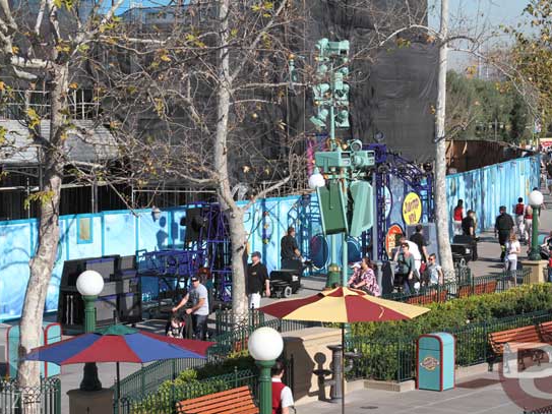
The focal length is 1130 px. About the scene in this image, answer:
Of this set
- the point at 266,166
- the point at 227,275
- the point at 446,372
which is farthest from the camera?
the point at 266,166

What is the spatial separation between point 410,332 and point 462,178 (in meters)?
21.9

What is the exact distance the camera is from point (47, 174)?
1522 centimetres

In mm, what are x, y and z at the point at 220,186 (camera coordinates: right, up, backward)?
(-1060, 385, -21499)

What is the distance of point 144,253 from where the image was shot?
86.7 feet

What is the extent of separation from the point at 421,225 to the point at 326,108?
29.7ft

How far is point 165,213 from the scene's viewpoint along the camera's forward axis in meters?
28.3

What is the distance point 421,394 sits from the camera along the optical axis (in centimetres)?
1785

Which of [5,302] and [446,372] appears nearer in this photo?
[446,372]

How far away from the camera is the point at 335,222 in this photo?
1727 cm

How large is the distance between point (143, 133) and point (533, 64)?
10.1 m

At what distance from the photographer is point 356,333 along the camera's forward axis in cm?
1917

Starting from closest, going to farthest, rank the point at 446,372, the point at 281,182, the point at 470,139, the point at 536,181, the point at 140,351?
the point at 140,351 → the point at 446,372 → the point at 281,182 → the point at 536,181 → the point at 470,139

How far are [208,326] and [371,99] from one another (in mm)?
19737

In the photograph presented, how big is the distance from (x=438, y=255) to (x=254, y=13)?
29.5ft

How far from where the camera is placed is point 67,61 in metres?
14.7

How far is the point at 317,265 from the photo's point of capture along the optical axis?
32.6m

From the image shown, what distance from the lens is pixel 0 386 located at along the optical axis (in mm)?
13729

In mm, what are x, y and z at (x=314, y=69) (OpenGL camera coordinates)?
(799, 2838, -23430)

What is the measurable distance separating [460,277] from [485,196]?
55.4ft

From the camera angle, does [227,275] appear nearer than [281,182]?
No

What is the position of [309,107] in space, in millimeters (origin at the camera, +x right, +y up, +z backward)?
(1085, 3222, -36646)

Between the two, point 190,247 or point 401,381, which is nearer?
point 401,381
